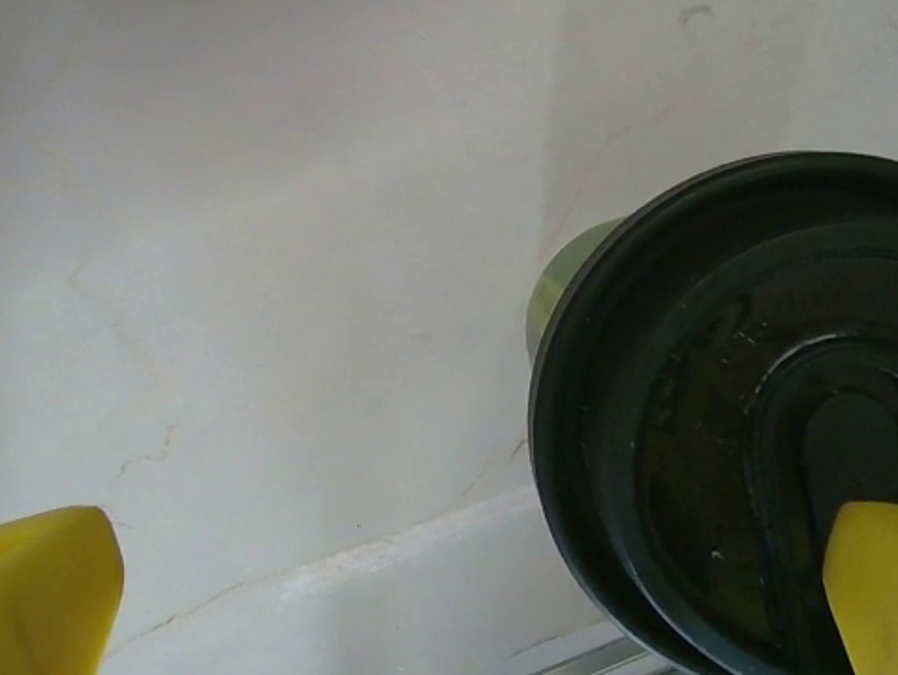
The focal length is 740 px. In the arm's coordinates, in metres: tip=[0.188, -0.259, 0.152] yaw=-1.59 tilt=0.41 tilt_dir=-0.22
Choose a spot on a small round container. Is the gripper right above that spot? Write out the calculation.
Small round container: pixel (810, 333)
Where the gripper would land: (433, 361)
Error right in the image ≈ 0.049 m
Error up in the image ≈ 0.024 m
Image right, in the arm's axes = (cos(yaw), sin(yaw)) = (cos(-1.59), sin(-1.59)) = (-0.019, -1.000)
Image up, in the arm's axes = (-sin(yaw), cos(yaw)) = (1.000, -0.019)
Move = error right × image right + error up × image up = 0.049 × (-0.019, -1.000) + 0.024 × (1.000, -0.019) = (0.023, -0.049) m
Target = tip + move = (0.188, -0.259) + (0.023, -0.049) = (0.211, -0.308) m
Length of the move = √(0.023² + (-0.049)²) = 0.054 m
Lined up (within 0.02 m)? 0.054 ≥ 0.02, so no
